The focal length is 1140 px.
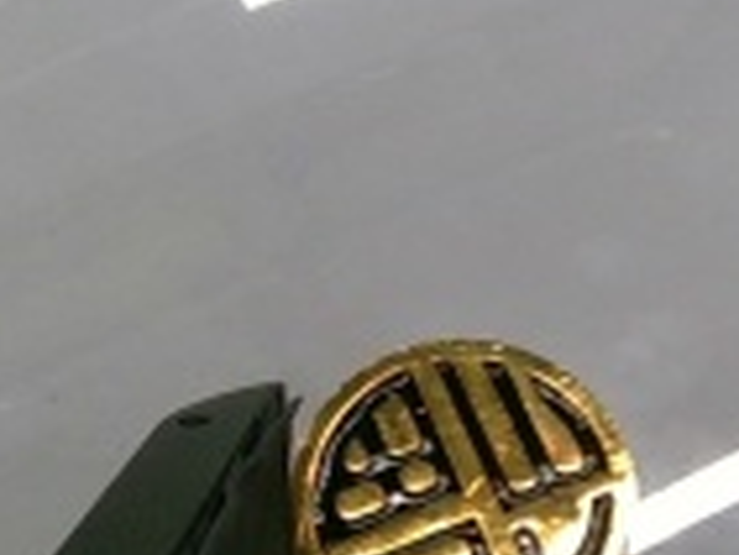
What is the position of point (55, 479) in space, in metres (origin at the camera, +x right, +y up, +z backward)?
(-0.041, -0.027, -0.155)

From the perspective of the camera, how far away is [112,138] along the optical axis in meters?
0.184

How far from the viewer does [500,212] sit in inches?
6.66

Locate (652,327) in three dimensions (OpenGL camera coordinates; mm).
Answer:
(40, -7, -157)

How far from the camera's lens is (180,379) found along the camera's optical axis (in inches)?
6.32

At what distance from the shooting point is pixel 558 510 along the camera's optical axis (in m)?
0.108

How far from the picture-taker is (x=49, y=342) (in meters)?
0.166

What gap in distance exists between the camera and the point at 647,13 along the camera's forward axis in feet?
0.612

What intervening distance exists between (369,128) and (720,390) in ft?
0.220

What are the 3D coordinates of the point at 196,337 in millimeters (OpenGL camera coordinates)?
(-24, -9, -164)

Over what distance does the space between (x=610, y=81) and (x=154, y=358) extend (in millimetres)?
82

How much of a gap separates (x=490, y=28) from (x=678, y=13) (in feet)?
0.101

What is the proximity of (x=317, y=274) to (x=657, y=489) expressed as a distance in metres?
0.057

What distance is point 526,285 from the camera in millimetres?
162

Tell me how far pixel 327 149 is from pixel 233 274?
2.5 centimetres

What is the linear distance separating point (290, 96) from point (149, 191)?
0.027 meters

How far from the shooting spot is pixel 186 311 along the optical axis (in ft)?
0.545

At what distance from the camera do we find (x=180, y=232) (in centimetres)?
17.3
